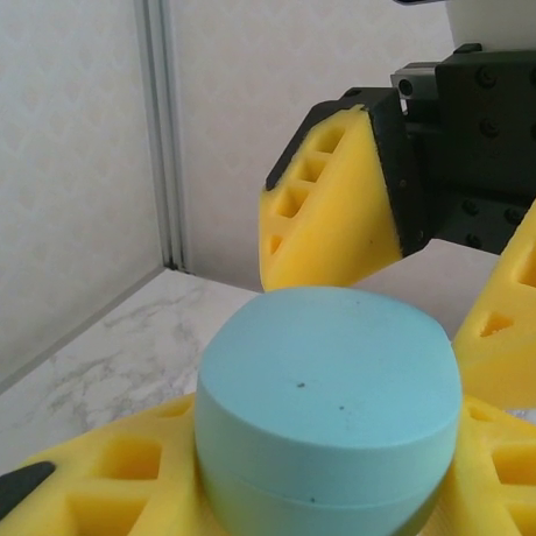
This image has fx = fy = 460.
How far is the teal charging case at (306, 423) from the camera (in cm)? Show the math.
Real size ≈ 3.4 cm
Edge pixels: (196, 423), (457, 423)
Size in pixels = 457 − 196 = 261 px
Distance from the camera = focal length × real size ÷ size in pixels = 460 × 3.4 ÷ 261 = 6.0 cm
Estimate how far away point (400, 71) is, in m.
0.159
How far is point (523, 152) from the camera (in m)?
0.132
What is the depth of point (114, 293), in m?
0.717
